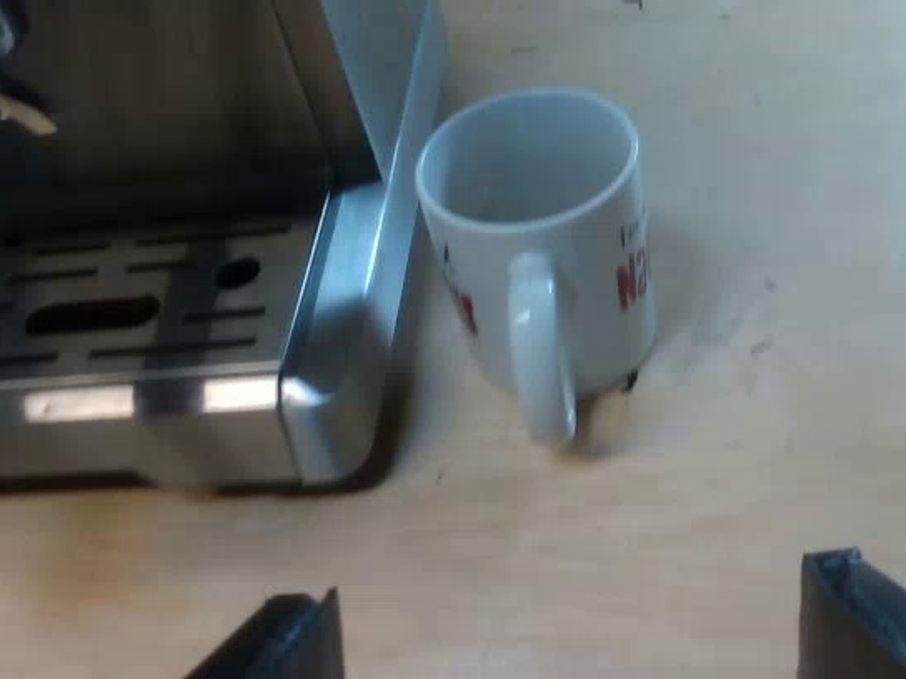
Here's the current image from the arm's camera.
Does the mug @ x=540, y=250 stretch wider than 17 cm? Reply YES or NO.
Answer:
NO
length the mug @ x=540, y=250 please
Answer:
around 12.1 cm
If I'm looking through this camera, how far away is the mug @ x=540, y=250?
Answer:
around 34.5 cm
